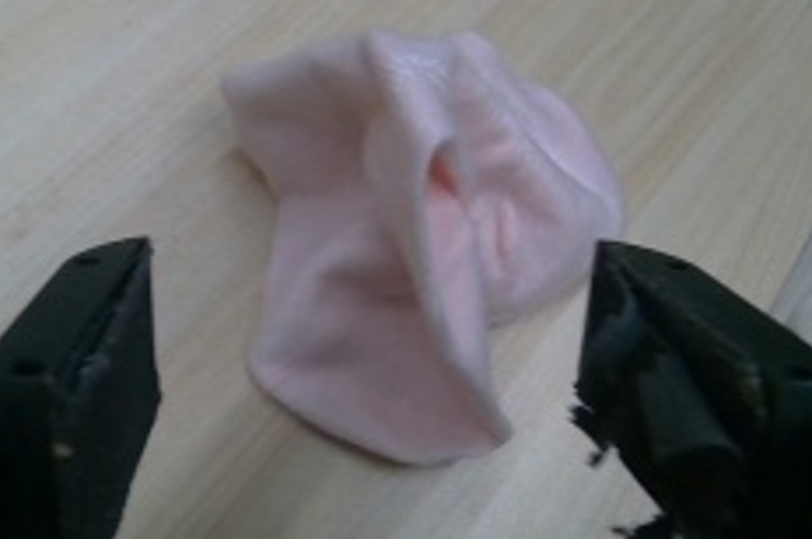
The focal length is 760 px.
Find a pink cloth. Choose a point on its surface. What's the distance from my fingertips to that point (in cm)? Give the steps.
Where the fingertips would meet: at (369, 306), depth ≈ 11.4 cm
Pink cloth: at (362, 120), depth ≈ 14.5 cm
Forward = object depth - fingertip depth = 14.5 - 11.4 = 3.1 cm
Right of the fingertips ≈ 0.1 cm
Down from the fingertips ≈ -3.3 cm
Total distance = √(forward² + right² + down²) = √(3.1² + 0.1² + (-3.3)²) = 4.5 cm
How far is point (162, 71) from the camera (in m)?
0.19
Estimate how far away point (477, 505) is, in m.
0.16
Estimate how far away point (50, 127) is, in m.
0.17
